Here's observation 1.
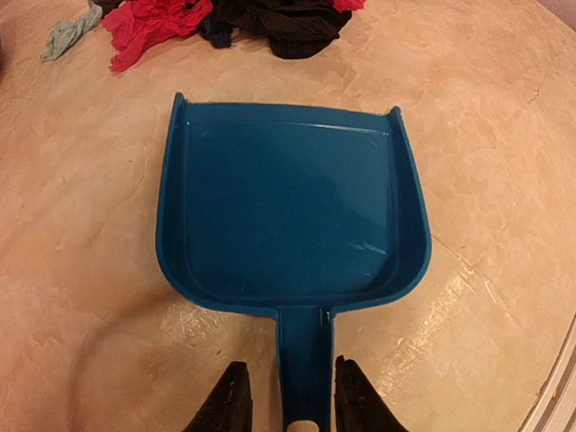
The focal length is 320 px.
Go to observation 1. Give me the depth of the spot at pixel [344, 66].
roughly 19.3 cm
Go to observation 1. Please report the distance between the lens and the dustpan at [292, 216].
roughly 15.2 cm
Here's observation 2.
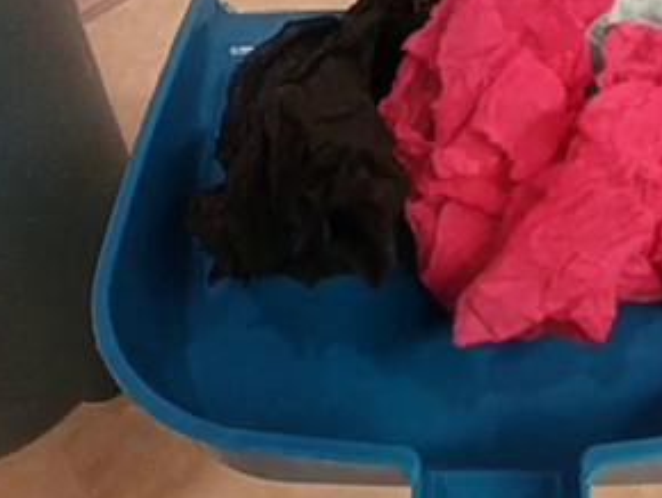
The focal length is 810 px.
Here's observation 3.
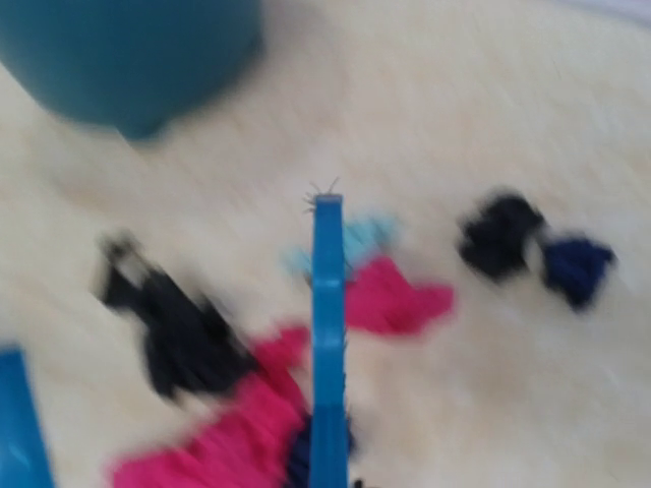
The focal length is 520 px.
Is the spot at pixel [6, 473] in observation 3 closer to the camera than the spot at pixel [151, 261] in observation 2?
no
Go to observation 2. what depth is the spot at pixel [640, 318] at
roughly 12.3 cm
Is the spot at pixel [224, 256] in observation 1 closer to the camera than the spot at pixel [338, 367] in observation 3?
no
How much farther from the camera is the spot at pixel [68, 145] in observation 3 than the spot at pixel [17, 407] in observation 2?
7.2 cm
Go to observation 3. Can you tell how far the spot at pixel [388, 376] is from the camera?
roughly 29.3 cm
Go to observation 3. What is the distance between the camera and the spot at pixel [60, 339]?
roughly 31.5 cm
